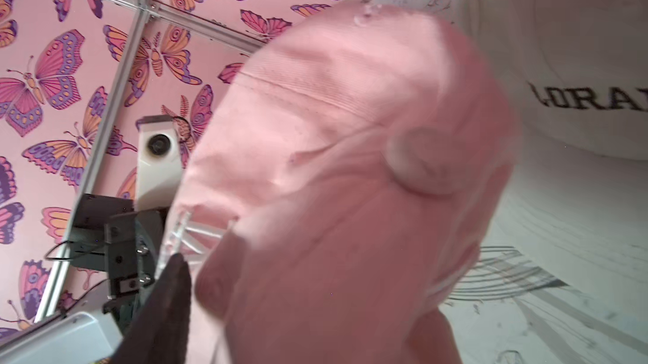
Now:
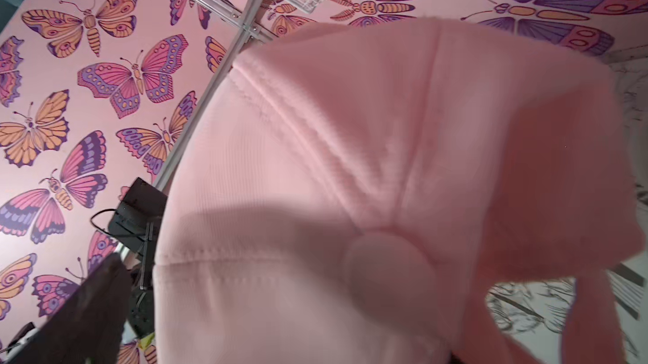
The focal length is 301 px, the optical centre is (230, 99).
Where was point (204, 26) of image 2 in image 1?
[99, 16]
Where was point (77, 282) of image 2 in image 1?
[14, 327]
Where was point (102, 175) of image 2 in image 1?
[16, 203]
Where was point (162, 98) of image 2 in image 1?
[68, 102]
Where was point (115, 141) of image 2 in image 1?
[23, 162]
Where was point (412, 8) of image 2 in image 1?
out of view
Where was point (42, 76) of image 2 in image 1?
out of view
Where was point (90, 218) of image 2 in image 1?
[12, 253]
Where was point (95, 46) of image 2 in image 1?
out of view
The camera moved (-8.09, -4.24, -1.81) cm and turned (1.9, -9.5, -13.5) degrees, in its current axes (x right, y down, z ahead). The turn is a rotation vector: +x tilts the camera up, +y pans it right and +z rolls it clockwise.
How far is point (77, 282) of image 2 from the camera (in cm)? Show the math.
Match in image 1: (14, 327)
Lens distortion: small, but non-square pixels can throw off triangulation
Estimated depth ~ 73.2 cm
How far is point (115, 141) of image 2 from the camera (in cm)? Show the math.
Match in image 1: (23, 162)
Lens distortion: small
Without the rotation = (23, 162) rotated by (-1.9, 9.5, 13.5) degrees = (80, 126)
Disparity in x = 80 - 115 = -35 px
Pixels from centre = 80 - 230 = -150 px
Depth = (focal length * move right - pixels from centre * move ahead) / disparity = (301 * (-8.09) - (-150) * (-1.81)) / (-35) = (-2435.09 - 271.5) / (-35) = -2706.59 / (-35) = 77.3 cm
